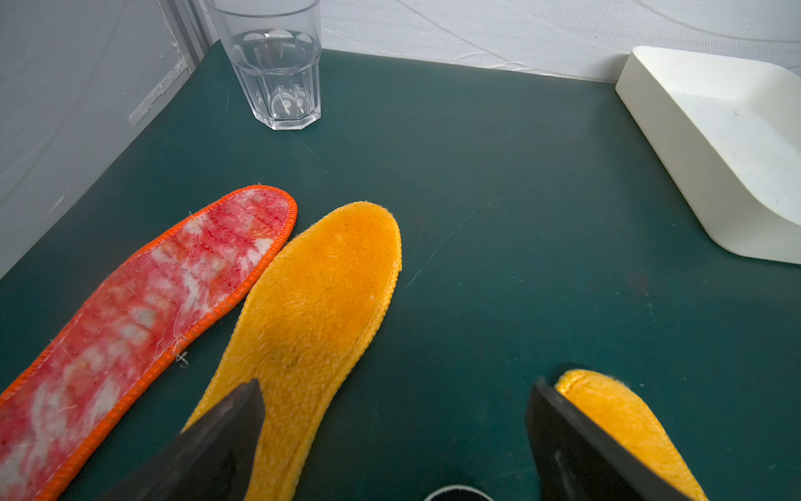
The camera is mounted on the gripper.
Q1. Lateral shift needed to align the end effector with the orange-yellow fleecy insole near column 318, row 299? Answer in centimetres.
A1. Looks like 4.6 cm left.

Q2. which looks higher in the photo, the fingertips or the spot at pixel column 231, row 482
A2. The fingertips are higher in the photo.

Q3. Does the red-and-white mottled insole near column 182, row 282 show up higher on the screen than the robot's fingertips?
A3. Yes.

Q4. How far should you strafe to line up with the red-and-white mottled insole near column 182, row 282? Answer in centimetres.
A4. Best guess: 12.6 cm left.

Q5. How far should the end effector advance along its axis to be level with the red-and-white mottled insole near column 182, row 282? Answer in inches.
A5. Approx. 2.9 in.

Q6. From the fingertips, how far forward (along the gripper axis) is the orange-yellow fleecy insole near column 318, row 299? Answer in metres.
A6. About 0.069 m, forward only.

